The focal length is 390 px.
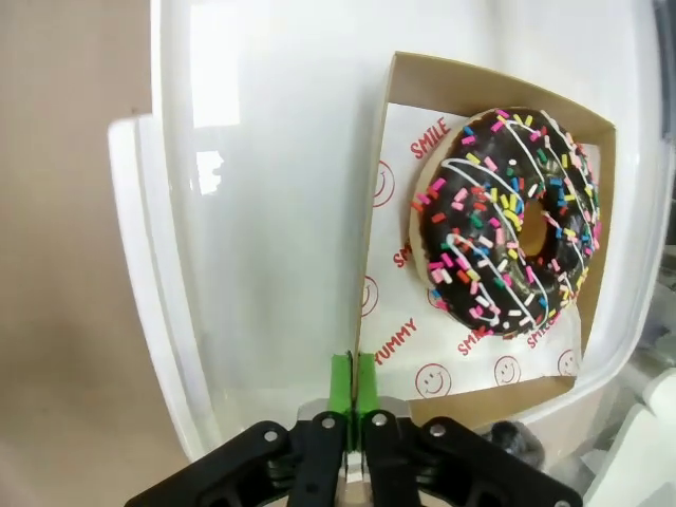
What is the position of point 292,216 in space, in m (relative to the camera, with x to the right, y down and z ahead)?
(-0.015, -0.019, 0.146)

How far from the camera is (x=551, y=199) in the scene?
0.462ft

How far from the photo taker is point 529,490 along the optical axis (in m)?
0.067

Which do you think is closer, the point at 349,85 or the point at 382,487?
the point at 382,487

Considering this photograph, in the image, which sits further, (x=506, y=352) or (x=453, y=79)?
(x=506, y=352)

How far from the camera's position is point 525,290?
14.0 centimetres

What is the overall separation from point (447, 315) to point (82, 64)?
0.594 ft

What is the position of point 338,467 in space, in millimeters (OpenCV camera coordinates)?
(2, 47, 82)

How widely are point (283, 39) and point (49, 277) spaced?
134 mm

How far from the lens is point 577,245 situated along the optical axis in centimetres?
14.6

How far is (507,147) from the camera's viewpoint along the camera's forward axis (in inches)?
4.96

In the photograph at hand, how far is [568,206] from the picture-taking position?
0.140 metres

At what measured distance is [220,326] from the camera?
0.513ft

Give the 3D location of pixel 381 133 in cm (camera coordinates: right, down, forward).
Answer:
(1.7, -4.6, 12.7)

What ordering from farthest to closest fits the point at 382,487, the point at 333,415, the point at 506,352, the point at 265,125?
the point at 506,352
the point at 265,125
the point at 333,415
the point at 382,487

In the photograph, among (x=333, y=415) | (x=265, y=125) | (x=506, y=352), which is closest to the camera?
(x=333, y=415)

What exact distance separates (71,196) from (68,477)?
0.554 feet

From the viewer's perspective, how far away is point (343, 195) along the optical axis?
0.483 feet

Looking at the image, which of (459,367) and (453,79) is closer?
(453,79)

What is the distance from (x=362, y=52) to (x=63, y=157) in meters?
0.121

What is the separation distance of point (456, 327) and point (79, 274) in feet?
0.540

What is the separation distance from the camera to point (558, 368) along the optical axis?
18.3 centimetres
